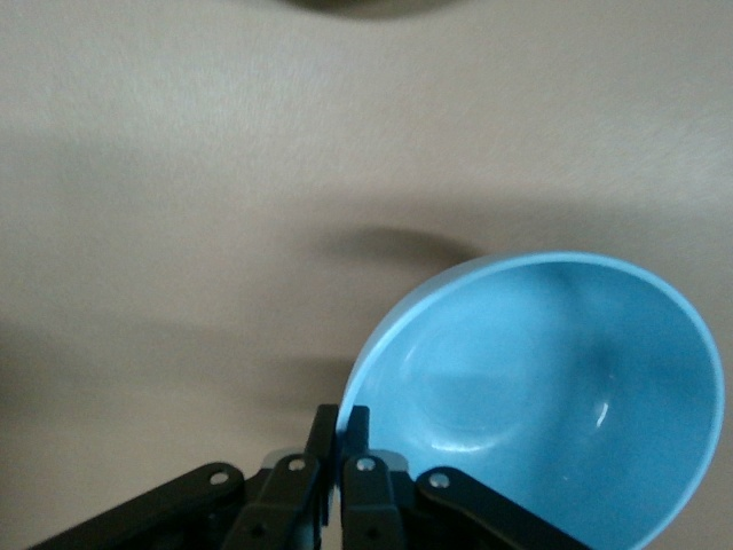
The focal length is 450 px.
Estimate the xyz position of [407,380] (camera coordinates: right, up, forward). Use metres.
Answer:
(0.016, -0.044, 0.192)

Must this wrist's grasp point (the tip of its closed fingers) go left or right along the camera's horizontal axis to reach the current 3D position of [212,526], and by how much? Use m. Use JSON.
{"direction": "left", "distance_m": 0.028}

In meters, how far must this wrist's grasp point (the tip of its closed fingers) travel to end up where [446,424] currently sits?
0.06

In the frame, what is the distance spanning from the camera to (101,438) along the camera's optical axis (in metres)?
0.23

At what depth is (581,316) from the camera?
179mm

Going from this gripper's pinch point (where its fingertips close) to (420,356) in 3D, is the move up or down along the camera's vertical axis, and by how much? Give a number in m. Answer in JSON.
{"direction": "up", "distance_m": 0.029}

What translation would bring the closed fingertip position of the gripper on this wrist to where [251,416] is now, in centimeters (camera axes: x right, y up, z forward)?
(-5.0, -0.7, 5.9)

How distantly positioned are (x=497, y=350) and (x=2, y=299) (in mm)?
233

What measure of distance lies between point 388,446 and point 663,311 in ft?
0.38

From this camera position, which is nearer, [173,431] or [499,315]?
[499,315]

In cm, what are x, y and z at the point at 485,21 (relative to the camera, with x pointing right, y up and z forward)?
(4.7, 10.6, 18.1)

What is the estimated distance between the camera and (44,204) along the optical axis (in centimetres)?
20.0

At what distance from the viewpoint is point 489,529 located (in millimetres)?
92

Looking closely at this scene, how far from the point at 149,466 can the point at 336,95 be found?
208 mm

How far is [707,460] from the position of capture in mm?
154

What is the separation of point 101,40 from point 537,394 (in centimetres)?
24.1

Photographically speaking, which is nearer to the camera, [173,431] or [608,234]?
[608,234]

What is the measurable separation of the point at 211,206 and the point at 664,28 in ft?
0.67

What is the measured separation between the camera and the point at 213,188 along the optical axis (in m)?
0.20

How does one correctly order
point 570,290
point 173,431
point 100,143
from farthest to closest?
1. point 173,431
2. point 100,143
3. point 570,290

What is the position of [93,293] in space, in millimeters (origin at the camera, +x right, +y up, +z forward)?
(-132, -7, 210)

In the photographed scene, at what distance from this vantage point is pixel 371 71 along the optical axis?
186 mm

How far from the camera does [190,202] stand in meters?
0.20

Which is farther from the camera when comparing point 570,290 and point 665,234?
point 665,234

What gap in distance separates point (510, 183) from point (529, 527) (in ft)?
0.47

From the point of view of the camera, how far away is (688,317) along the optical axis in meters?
0.14

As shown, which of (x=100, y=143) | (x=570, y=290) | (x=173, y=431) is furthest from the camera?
(x=173, y=431)
